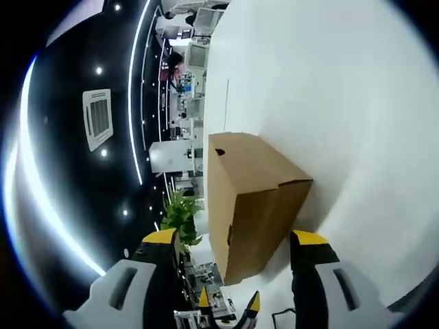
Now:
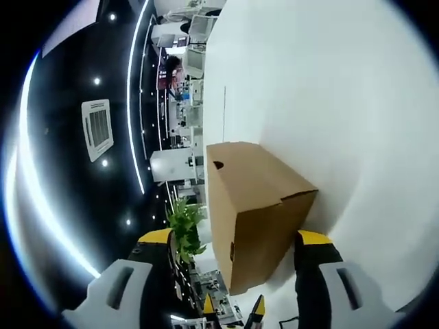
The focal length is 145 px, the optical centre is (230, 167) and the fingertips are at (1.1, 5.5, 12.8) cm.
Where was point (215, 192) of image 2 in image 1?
[215, 177]
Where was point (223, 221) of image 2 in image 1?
[222, 207]
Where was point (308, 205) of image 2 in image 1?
[303, 194]
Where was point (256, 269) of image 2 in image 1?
[251, 259]
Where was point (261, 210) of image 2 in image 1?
[259, 193]
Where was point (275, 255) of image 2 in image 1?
[269, 245]
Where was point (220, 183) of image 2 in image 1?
[221, 168]
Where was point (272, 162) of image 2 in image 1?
[270, 152]
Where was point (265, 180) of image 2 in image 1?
[263, 167]
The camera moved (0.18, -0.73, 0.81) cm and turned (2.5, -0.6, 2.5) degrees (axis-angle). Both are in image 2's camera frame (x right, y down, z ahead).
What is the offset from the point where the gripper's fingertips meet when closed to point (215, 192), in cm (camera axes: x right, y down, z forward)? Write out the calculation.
Match in image 1: (215, 177)
Lens distortion: small
Corrected for the turn = (215, 177) rotated by (-2.5, 0.6, -2.5) degrees = (217, 184)
Parallax in y = 184 - 192 = -8 px, too small to triangulate
Depth by eye ≈ 18.6 cm
Right of the camera = (x - centre x) × depth / focal length = (215 - 230) × 18.6 / 145 = -1.9 cm
Down from the camera = (y - centre y) × depth / focal length = (192 - 167) × 18.6 / 145 = 3.2 cm
Offset = (right, down, depth) - fingertips = (-1.9, 3.2, 18.6) - (1.1, 5.5, 12.8) = (-3.0, -2.3, 5.8) cm
If I closed now, would that point be between the fingertips? no
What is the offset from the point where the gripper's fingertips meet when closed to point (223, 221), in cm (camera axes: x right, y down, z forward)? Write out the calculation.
Match in image 1: (222, 207)
Lens distortion: small
Corrected for the turn = (222, 207) rotated by (-2.5, 0.6, -2.5) degrees = (225, 214)
Parallax in y = 214 - 221 = -7 px, too small to triangulate
Depth by eye ≈ 14.6 cm
Right of the camera ≈ -0.7 cm
Down from the camera ≈ 5.8 cm
Offset = (right, down, depth) - fingertips = (-0.7, 5.8, 14.6) - (1.1, 5.5, 12.8) = (-1.8, 0.3, 1.8) cm
If I closed now, would that point be between the fingertips? no
